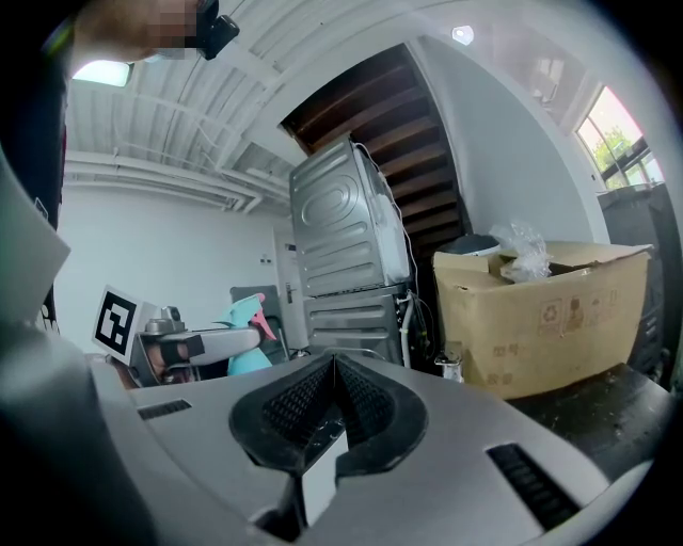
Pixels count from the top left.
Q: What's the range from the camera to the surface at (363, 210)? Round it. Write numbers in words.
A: sixty-eight centimetres
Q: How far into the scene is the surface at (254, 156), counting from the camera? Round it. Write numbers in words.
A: one hundred fifty-two centimetres
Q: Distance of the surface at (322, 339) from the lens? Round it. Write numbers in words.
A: eighty centimetres
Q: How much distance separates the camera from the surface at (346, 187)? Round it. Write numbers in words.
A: seventy-two centimetres
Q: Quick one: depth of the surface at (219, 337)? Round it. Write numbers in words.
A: twelve centimetres
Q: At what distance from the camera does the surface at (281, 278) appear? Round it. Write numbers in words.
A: two hundred forty-three centimetres
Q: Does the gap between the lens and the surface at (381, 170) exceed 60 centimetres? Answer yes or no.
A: yes
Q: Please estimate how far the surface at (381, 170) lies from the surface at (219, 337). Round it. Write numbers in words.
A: one hundred seventy-nine centimetres
